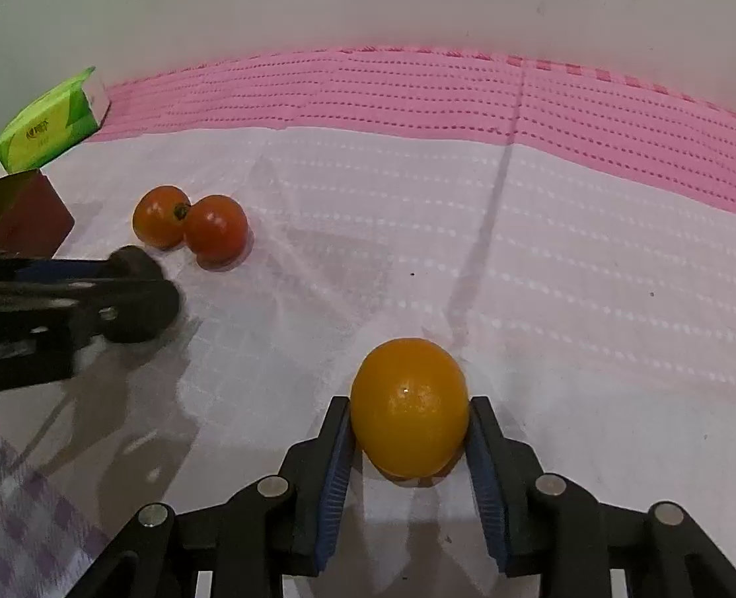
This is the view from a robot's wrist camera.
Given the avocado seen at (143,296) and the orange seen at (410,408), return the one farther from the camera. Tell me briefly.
That would be the avocado.
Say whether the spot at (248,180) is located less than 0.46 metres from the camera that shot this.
Yes.
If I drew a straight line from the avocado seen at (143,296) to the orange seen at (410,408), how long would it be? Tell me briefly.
About 0.102 metres, straight-line.
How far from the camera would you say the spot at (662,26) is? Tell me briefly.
Depth: 0.208 metres.
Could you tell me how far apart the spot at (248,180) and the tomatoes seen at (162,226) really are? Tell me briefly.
Straight line: 0.060 metres.
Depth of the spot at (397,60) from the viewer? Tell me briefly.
Close to 0.298 metres.
